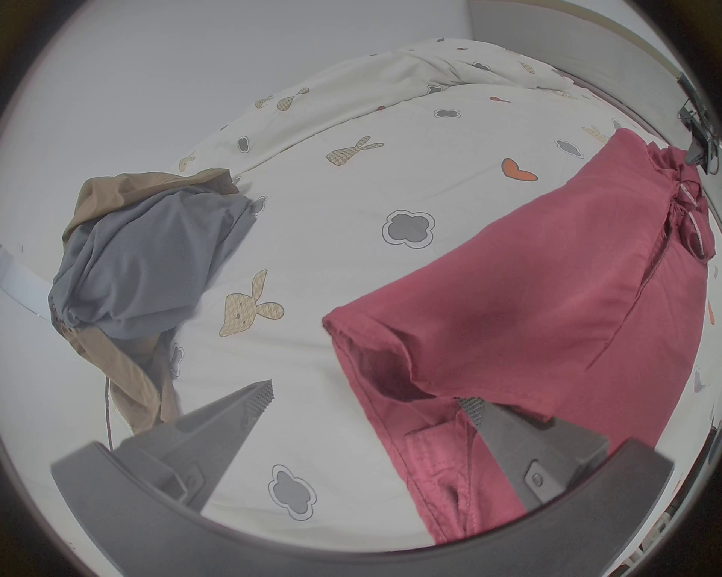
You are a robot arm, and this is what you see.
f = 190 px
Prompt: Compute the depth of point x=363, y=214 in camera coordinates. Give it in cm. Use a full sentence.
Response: Along the camera's viewing axis, point x=363, y=214 is 18.6 centimetres out.

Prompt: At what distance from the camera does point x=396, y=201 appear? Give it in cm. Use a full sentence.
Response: The depth of point x=396, y=201 is 18.1 centimetres.

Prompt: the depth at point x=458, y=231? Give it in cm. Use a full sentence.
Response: Point x=458, y=231 sits 14.8 centimetres from the camera.

